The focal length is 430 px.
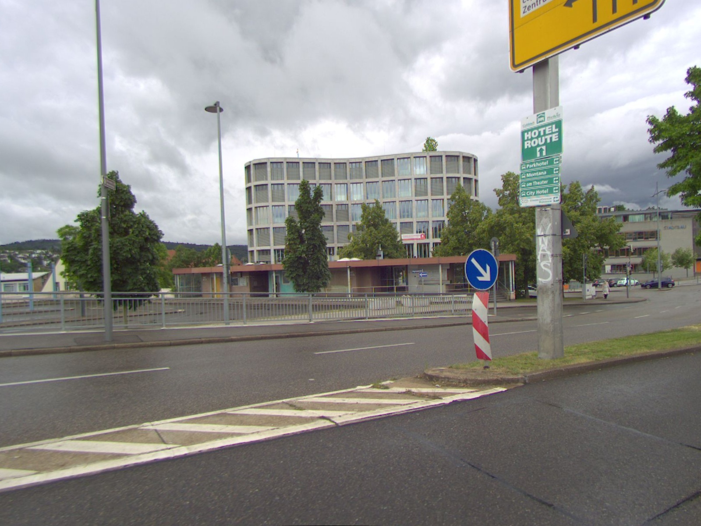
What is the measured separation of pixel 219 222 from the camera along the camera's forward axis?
1477cm

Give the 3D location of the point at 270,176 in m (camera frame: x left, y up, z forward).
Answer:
(13.81, 14.28, 74.09)

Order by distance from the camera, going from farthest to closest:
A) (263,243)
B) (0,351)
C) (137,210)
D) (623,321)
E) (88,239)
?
(263,243)
(623,321)
(137,210)
(88,239)
(0,351)

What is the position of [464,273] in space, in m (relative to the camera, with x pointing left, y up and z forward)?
(-1.74, -0.15, 6.69)

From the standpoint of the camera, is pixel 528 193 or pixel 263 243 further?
pixel 263 243

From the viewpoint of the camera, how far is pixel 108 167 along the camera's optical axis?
1259 centimetres

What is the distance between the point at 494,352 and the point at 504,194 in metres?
36.9

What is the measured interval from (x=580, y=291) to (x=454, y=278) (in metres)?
12.2

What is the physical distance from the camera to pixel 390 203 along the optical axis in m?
76.2

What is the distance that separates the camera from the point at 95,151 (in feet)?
32.2

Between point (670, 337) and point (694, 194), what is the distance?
661 cm

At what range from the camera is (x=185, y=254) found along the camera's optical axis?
7742 centimetres

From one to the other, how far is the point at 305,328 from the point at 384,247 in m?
33.6

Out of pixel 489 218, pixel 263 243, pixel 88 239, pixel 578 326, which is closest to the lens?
pixel 88 239

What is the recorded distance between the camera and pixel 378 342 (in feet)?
33.6

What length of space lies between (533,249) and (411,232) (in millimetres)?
68469

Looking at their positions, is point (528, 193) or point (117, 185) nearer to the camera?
point (528, 193)

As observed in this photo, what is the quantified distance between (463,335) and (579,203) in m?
37.7

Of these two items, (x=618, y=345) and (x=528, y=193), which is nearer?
(x=528, y=193)

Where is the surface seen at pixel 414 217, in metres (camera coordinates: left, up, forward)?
(-11.01, 7.55, 75.52)

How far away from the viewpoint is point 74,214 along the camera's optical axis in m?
11.8

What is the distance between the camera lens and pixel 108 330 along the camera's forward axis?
9.93 m

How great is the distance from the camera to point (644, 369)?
677cm
